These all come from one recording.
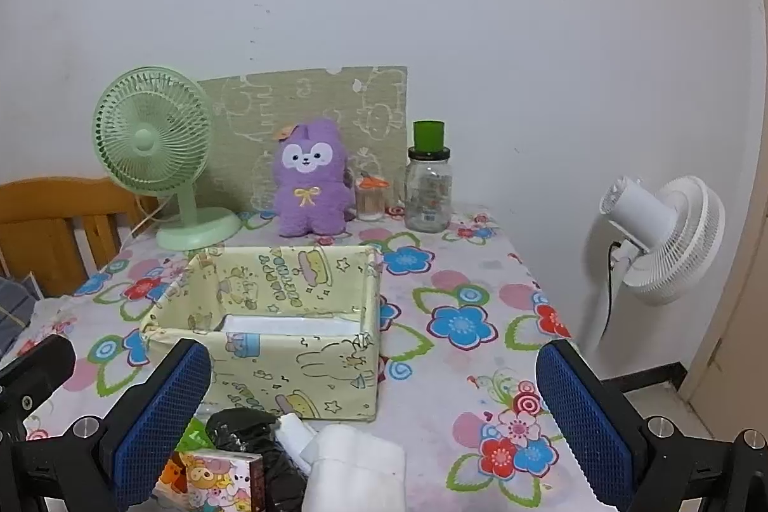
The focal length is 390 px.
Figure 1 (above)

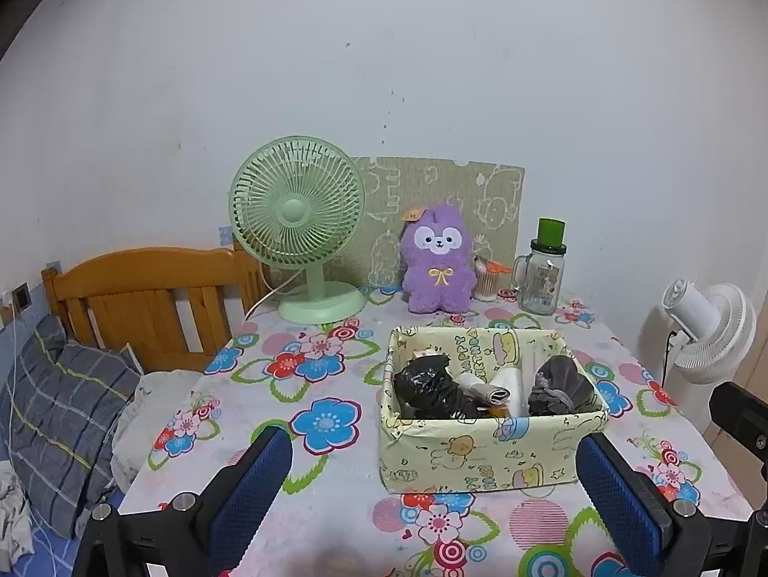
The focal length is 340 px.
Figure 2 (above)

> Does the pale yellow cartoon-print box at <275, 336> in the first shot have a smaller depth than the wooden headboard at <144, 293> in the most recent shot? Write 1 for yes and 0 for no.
1
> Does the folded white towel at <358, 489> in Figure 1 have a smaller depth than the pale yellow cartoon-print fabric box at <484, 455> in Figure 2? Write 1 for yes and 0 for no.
1
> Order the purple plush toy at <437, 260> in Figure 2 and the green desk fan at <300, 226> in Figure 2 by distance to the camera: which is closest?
The green desk fan
